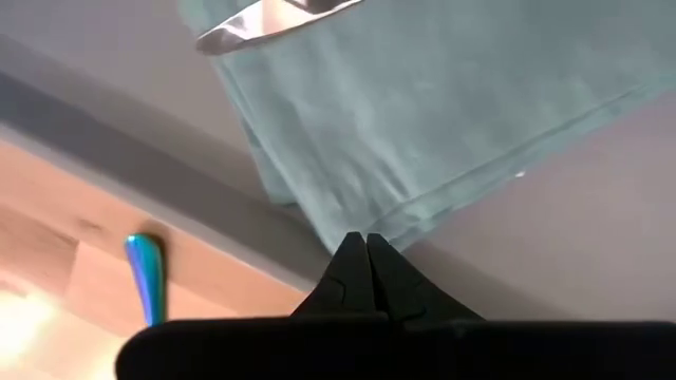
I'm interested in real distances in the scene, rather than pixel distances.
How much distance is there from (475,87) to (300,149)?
0.239 ft

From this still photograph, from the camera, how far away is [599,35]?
0.399 feet

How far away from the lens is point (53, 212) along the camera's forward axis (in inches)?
7.01

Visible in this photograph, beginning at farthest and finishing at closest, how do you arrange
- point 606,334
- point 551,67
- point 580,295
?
1. point 580,295
2. point 551,67
3. point 606,334

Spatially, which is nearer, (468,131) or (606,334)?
(606,334)

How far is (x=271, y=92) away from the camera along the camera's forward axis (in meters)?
0.141

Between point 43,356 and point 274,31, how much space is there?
225 mm

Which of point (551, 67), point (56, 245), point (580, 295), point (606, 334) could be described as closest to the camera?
point (606, 334)

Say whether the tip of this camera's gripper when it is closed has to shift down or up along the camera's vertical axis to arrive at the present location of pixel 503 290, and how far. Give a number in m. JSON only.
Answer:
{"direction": "down", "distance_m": 0.024}

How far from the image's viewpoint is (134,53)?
152 mm

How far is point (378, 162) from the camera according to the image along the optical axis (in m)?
0.138

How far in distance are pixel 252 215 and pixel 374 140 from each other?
2.64 inches

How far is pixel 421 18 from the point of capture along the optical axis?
132 mm

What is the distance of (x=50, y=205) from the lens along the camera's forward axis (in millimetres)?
178

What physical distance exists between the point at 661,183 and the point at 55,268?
11.40 inches

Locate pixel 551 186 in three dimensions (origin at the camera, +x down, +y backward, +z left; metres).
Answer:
(-0.003, -0.138, -0.086)

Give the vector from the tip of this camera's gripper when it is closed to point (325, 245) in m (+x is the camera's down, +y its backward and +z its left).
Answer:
(0.003, -0.037, 0.016)

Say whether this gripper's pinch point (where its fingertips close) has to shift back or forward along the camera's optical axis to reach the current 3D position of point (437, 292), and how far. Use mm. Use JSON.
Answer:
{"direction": "back", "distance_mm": 41}

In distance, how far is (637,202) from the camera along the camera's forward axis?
0.135 meters

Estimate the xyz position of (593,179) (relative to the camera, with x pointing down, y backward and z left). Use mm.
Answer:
(-5, -136, -101)

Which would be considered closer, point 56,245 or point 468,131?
point 468,131

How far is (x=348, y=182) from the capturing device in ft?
0.461

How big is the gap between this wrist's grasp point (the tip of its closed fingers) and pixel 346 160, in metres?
0.045

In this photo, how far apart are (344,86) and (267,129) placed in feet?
0.120

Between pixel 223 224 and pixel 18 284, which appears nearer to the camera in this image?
pixel 223 224

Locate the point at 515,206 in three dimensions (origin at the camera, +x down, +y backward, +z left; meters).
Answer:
(0.006, -0.142, -0.073)

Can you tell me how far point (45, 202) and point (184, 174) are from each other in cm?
8.5
